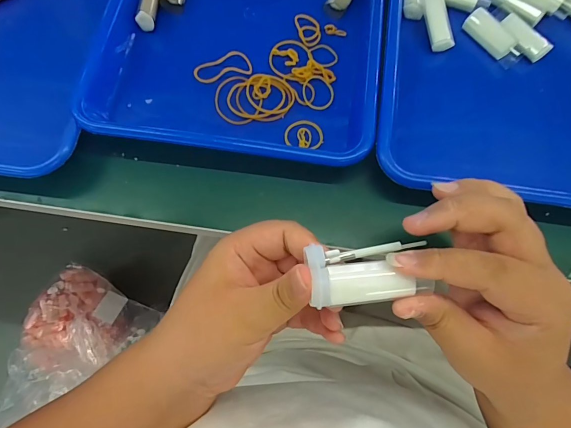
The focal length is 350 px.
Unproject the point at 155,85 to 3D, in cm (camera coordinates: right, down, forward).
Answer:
(-11.5, -11.4, 31.1)

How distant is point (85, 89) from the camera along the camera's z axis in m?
0.289

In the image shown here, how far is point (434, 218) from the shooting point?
0.598 feet

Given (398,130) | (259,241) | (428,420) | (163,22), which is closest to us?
(259,241)

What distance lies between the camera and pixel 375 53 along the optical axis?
30.2 cm

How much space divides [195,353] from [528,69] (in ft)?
1.243

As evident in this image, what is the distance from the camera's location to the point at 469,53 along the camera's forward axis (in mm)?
329

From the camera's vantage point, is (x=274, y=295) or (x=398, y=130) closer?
(x=274, y=295)

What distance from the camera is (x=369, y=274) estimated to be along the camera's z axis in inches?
7.50

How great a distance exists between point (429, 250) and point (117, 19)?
0.331 m

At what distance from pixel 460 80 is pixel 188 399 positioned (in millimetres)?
352

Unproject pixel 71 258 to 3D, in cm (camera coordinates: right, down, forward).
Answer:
(-76.2, 16.0, 124.7)

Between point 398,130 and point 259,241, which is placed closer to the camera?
point 259,241

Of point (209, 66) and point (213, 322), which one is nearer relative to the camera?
point (213, 322)

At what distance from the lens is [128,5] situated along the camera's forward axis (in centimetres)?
32.3

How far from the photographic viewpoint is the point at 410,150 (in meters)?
0.300

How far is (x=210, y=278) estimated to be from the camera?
22.0cm

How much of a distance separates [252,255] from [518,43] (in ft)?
1.014

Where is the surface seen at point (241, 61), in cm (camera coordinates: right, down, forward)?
(-4.1, -14.1, 32.3)

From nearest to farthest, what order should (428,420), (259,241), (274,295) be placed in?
(274,295)
(259,241)
(428,420)

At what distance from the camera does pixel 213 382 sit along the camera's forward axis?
21.9 centimetres

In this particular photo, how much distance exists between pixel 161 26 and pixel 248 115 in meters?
0.129

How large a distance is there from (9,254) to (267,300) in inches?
52.11
